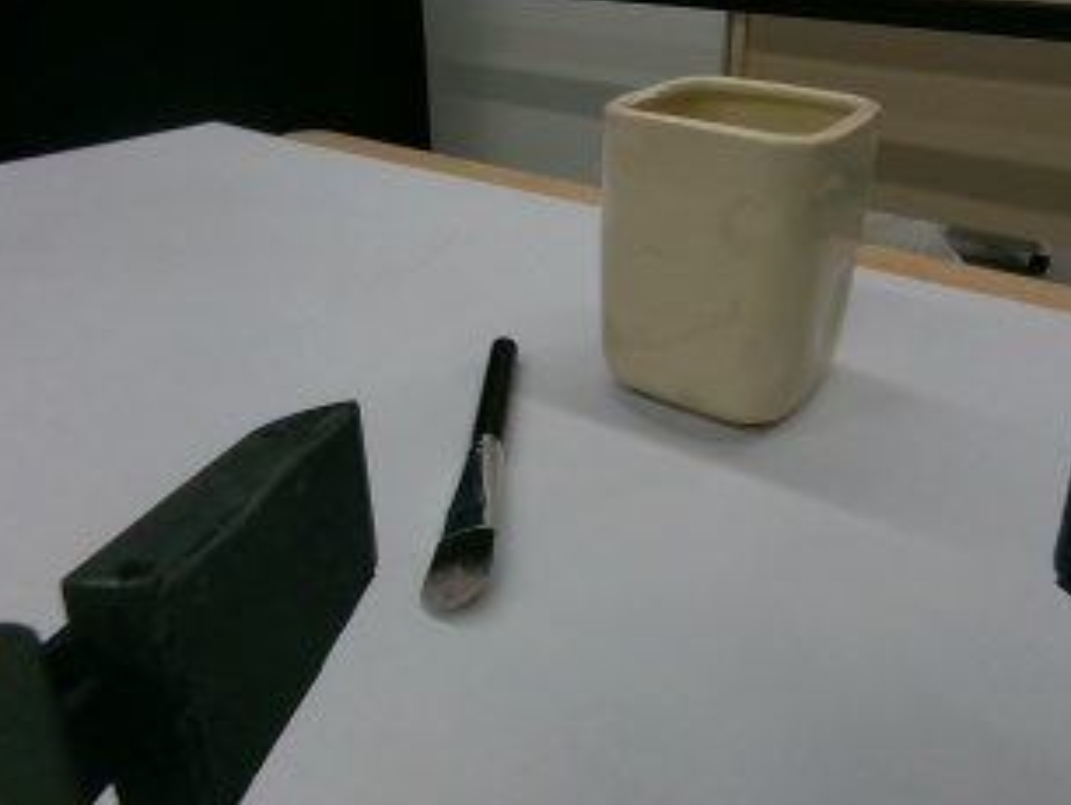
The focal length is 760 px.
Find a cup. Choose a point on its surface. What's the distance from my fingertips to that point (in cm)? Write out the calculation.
Where the fingertips would meet: at (706, 429), depth ≈ 11.2 cm
Cup: at (736, 155), depth ≈ 22.6 cm
Forward = object depth - fingertip depth = 22.6 - 11.2 = 11.4 cm
Right of the fingertips ≈ 1.8 cm
Down from the fingertips ≈ -7.4 cm
Straight-line distance = √(forward² + right² + down²) = √(11.4² + 1.8² + (-7.4)²) = 13.7 cm
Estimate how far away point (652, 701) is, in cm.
18.1
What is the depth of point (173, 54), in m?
1.191
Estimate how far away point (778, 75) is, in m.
1.416
